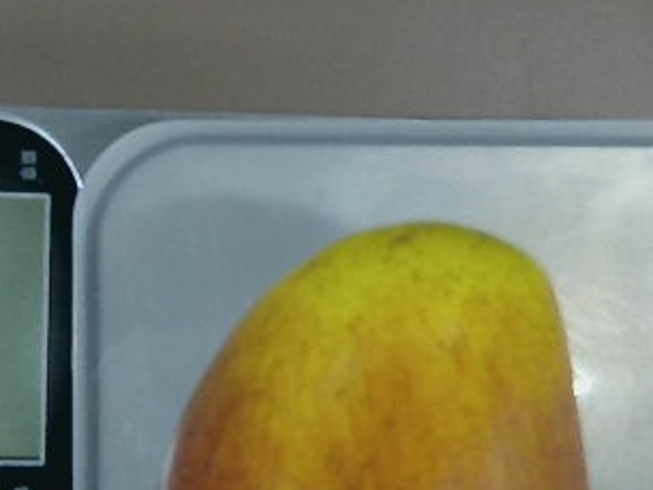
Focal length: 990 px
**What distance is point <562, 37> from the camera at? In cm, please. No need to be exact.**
23 centimetres.

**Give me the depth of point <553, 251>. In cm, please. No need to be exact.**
19 centimetres.

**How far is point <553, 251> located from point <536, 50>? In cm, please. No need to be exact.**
6 centimetres.

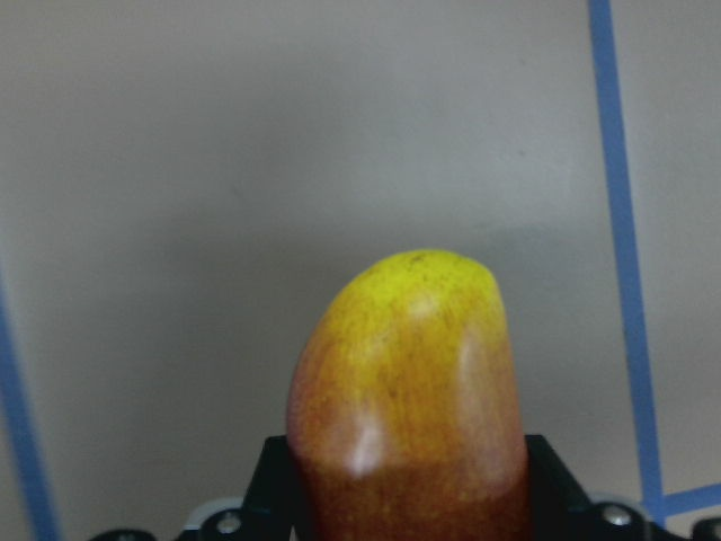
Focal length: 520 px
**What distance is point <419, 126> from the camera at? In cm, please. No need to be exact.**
19 centimetres.

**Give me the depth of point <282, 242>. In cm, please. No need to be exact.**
19 centimetres.

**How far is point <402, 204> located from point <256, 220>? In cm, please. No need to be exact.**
5 centimetres.

